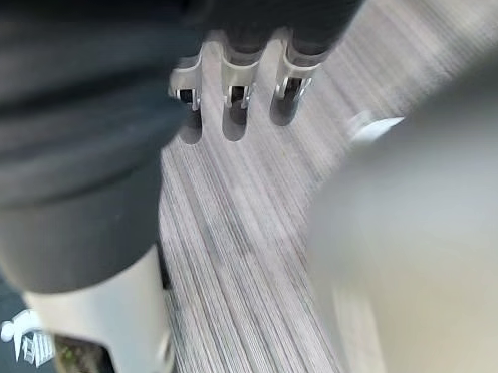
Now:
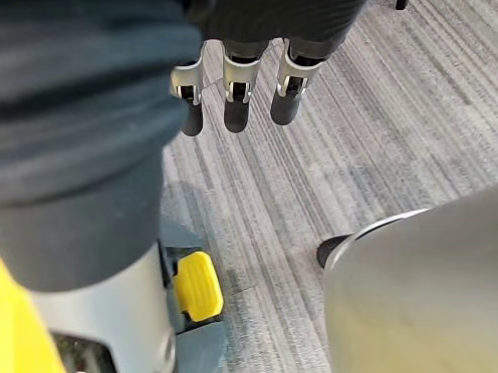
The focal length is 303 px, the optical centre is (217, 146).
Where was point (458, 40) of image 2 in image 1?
[357, 64]
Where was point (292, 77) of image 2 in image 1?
on the gripper
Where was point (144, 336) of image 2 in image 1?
on the gripper
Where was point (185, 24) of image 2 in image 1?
on the gripper
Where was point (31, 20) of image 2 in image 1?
on the gripper
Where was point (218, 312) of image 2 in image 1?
hidden
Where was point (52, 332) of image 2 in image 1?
on the gripper
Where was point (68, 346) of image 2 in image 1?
on the gripper
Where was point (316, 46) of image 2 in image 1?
on the gripper
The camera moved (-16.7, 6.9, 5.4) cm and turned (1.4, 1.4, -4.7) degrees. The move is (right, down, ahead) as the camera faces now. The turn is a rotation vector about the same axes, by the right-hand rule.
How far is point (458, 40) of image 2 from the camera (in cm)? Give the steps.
Same point in image 1: (357, 64)
Lens distortion: small
Corrected for the turn = (357, 64) rotated by (-1.4, -1.4, 4.7) degrees = (353, 84)
Disparity in x = 353 - 458 = -105 px
Pixels from centre = 353 - 217 = 136 px
Depth = (focal length × move right - pixels from centre × move ahead) / disparity = (303 × (-16.7) - 136 × 5.4) / (-105) = (-5060.1 - 734.4) / (-105) = -5794.5 / (-105) = 55.2 cm
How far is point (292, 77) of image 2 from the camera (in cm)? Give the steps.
Same point in image 1: it moves with the camera, so can't triangulate
Estimated depth ≈ 14.5 cm
